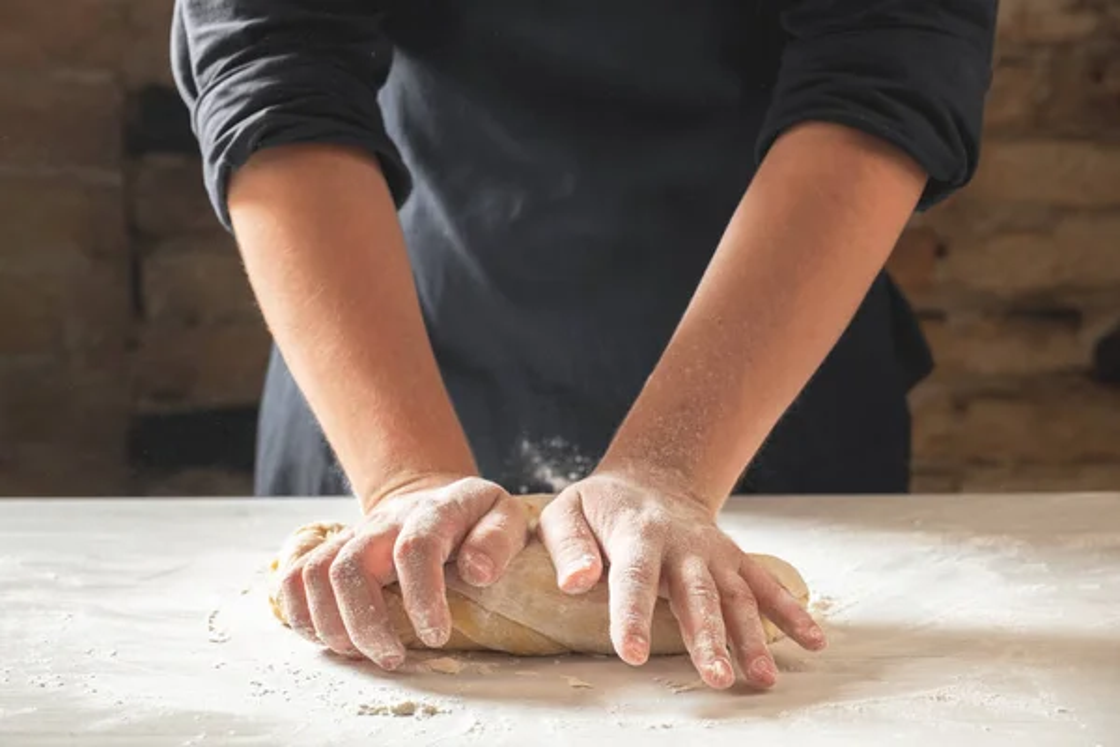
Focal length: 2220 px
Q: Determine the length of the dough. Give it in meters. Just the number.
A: 0.260
